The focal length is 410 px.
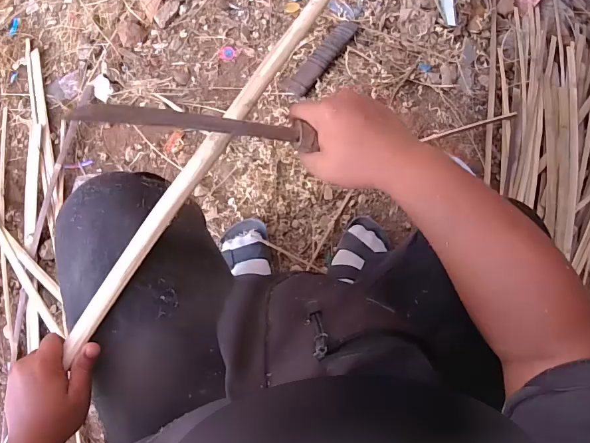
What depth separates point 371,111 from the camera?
1.203ft

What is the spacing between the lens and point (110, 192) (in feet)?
1.261

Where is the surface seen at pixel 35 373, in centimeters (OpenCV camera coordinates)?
(-23.6, 14.4, 30.5)

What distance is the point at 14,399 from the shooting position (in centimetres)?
30.0

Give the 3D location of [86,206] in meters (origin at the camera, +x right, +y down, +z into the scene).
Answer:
(-0.212, -0.016, 0.380)

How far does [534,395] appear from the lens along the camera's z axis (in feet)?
0.818

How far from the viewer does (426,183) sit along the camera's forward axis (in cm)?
33.0

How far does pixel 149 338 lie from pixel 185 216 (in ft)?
0.434

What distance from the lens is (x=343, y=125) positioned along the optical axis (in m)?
0.358

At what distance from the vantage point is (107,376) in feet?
1.255

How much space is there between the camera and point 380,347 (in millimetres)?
271

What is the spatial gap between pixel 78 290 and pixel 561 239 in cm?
86.2

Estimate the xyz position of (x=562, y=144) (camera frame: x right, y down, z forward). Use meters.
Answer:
(0.600, -0.167, 0.751)

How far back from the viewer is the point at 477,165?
2.736 feet

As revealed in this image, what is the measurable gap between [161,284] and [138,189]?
0.328 feet
